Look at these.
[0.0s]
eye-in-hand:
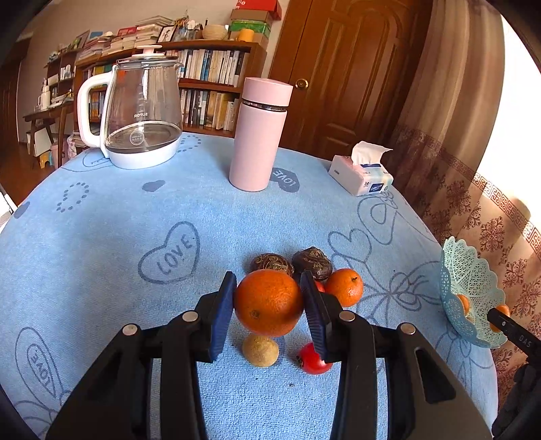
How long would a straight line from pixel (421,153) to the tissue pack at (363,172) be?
~25.6 inches
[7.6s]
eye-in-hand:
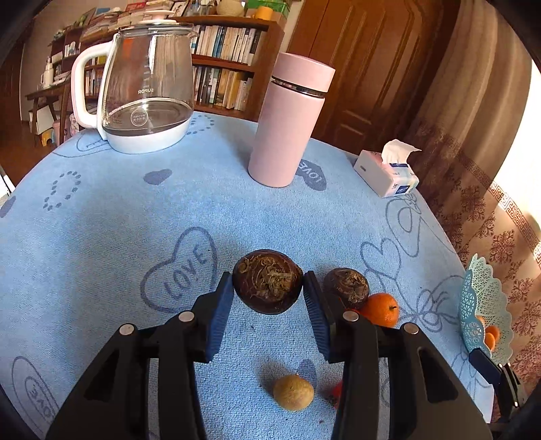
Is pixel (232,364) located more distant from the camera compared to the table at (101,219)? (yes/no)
No
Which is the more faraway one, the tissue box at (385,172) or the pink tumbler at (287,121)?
The tissue box
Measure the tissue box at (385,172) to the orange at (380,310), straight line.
~10.1 inches
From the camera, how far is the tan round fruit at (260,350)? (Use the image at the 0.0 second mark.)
~4.9 inches
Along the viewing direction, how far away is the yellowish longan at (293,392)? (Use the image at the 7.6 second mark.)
~3.7 inches
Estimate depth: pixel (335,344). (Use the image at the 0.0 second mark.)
~2.5 inches
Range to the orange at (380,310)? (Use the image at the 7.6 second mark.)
~5.6 inches
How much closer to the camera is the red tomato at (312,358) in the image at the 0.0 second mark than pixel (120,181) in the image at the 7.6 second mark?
2.5 inches
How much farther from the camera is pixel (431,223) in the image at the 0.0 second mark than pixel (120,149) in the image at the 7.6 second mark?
21.5 inches
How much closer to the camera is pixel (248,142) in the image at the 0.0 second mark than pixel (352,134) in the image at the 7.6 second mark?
32.2 inches
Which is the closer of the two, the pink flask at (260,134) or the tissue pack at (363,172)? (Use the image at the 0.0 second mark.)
The pink flask
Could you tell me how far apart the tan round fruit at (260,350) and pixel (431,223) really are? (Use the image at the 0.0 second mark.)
~40.2 inches
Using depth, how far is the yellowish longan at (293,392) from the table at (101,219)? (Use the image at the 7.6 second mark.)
~8.3 inches
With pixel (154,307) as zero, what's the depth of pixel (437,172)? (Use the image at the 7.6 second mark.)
~21.0 inches
